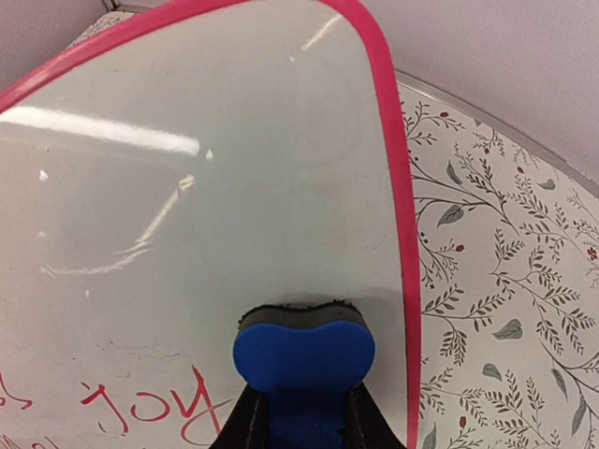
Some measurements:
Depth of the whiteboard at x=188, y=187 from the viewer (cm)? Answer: About 7.6 centimetres
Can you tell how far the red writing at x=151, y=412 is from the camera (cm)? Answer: About 10.7 centimetres
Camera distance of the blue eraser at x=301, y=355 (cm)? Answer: About 7.8 centimetres
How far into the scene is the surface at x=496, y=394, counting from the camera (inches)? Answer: About 8.1 inches
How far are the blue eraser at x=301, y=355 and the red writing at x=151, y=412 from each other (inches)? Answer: About 3.2 inches
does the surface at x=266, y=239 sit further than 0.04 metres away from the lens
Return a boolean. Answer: True
